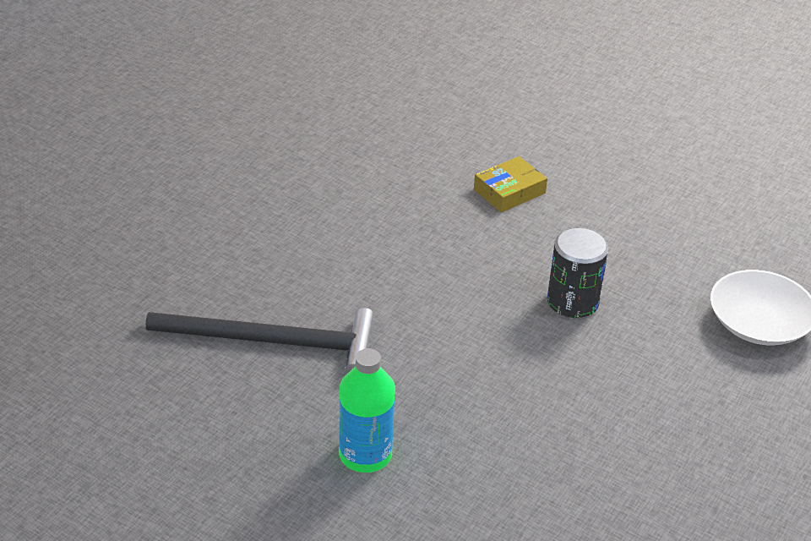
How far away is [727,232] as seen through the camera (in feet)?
7.01

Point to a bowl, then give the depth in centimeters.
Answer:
(762, 307), 200.5 centimeters

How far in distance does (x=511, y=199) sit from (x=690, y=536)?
65.0 centimetres

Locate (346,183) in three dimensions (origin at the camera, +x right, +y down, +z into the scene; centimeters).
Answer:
(-9.1, -13.6, 219.5)

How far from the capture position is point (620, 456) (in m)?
1.79

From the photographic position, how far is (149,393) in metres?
1.84

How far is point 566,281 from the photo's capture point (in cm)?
193.6

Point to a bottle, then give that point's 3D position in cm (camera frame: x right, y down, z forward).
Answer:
(367, 414), at (-4.6, 17.2, 168.2)

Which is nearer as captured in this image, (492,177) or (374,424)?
(374,424)

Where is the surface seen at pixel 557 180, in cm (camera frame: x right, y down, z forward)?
(24.0, -14.2, 222.0)

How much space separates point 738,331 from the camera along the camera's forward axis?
6.288ft

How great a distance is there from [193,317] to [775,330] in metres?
0.81

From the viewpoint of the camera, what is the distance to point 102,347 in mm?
1901

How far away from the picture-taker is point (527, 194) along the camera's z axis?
7.108ft

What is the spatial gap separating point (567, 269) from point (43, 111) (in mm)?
939

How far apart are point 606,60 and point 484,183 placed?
18.52 inches

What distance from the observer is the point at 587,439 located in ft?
5.93

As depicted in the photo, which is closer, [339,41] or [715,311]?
[715,311]
